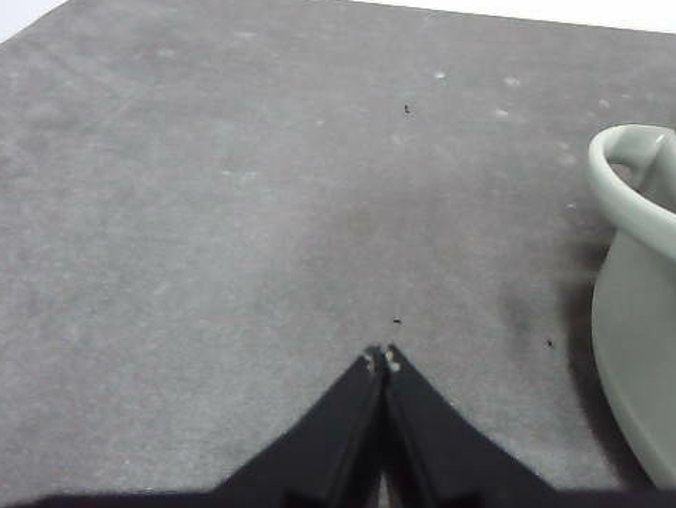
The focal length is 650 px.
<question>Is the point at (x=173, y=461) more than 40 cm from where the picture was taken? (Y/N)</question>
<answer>N.</answer>
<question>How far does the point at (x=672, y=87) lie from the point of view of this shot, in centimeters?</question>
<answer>55.4 cm.</answer>
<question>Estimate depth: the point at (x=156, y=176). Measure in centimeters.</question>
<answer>40.5 cm.</answer>
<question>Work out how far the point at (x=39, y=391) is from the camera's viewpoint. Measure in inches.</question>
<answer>10.7 in.</answer>
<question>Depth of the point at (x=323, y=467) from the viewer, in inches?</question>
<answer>3.3 in.</answer>
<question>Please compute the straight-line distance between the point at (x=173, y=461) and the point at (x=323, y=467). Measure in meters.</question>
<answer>0.181 m.</answer>
